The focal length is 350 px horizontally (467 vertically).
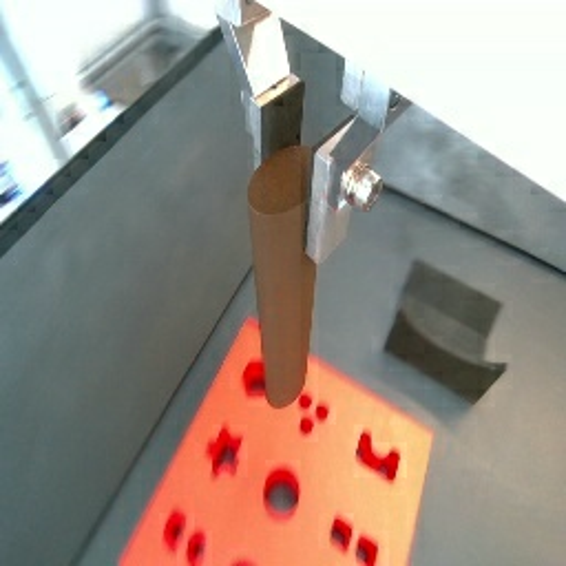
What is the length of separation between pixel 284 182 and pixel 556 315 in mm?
530

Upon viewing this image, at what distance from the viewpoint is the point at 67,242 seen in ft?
1.181

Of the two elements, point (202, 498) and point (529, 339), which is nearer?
point (202, 498)

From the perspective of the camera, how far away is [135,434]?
15.59 inches

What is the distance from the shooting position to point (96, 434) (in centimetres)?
36.8

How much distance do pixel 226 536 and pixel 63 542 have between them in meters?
0.170

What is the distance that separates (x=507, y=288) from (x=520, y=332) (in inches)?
2.22

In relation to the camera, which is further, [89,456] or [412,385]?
[412,385]

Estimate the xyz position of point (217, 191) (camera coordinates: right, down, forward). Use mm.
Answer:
(-82, -99, 483)

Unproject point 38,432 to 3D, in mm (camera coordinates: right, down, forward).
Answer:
(-232, 108, 335)

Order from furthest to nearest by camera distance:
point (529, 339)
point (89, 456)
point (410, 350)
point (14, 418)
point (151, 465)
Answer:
1. point (529, 339)
2. point (410, 350)
3. point (151, 465)
4. point (89, 456)
5. point (14, 418)

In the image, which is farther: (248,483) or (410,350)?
(410,350)

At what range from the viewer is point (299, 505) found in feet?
1.085

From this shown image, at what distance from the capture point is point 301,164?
136mm

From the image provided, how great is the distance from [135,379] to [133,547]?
133 mm

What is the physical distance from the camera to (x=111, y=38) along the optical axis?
86.3 cm

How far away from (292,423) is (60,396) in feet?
0.782

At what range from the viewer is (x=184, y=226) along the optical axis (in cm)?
44.7

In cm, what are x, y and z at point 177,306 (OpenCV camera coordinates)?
(-12.4, 2.0, 43.7)

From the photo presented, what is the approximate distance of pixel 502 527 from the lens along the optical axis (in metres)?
0.366

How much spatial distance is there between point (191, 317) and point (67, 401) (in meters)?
0.153

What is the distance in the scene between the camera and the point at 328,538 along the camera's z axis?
1.045ft

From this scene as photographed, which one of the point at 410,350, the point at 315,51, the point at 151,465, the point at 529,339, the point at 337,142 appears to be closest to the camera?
the point at 337,142
